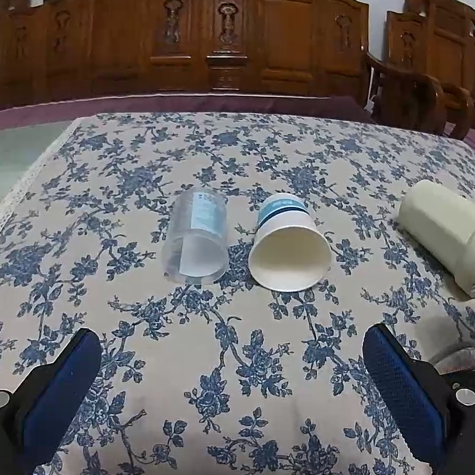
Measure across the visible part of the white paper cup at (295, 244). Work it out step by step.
True span ~ 6.6 cm
Edges: (256, 236), (331, 253)
Span in the image = sqrt((331 - 256)**2 + (253 - 236)**2) = 77 px
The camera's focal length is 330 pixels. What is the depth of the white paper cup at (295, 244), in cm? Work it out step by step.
Distance = focal length * true span / span in the image = 330 * 6.6 / 77 = 28.3 cm
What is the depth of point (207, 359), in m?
0.236
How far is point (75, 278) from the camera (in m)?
0.288
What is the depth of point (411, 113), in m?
0.854
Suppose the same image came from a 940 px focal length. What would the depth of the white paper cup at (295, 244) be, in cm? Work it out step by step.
Distance = focal length * true span / span in the image = 940 * 6.6 / 77 = 80.6 cm
